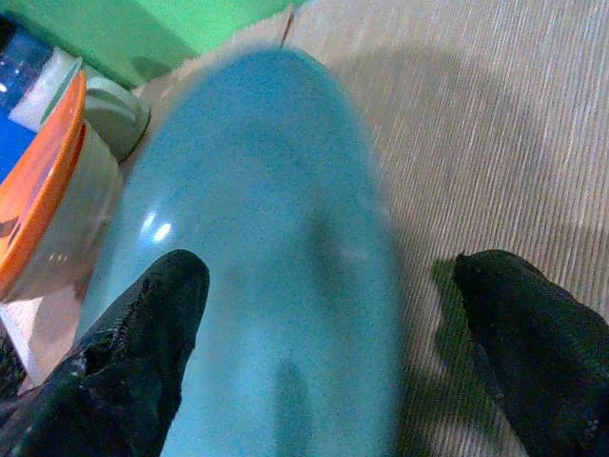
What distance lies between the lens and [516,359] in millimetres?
78

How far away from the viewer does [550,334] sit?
66 mm

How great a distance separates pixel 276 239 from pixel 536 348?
9.7 cm

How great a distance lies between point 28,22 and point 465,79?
47.4cm

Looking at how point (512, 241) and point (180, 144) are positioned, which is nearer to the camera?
point (512, 241)

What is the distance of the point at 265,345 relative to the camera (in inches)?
5.43

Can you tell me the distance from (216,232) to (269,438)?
0.09m

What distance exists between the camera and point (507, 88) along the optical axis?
13.2 cm

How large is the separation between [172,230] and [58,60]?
35.8 centimetres

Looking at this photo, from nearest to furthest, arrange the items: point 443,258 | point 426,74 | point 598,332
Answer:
1. point 598,332
2. point 443,258
3. point 426,74

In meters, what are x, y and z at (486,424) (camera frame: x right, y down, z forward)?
(0.044, 0.047, 0.092)

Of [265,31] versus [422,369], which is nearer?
[422,369]

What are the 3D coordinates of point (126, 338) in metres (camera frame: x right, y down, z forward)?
(-0.030, 0.019, 0.065)

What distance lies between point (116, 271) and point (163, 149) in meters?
0.07

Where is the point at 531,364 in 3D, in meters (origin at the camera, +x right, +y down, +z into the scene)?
(0.044, 0.026, 0.073)

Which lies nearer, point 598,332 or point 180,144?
point 598,332

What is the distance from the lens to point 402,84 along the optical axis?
164mm

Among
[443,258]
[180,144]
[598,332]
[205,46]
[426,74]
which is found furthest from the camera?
[205,46]

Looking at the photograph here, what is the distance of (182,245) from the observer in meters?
0.20

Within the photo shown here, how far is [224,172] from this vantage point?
0.19 m

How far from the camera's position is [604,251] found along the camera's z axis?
0.10m

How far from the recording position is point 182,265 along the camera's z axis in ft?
0.29

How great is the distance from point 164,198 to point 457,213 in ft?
0.53
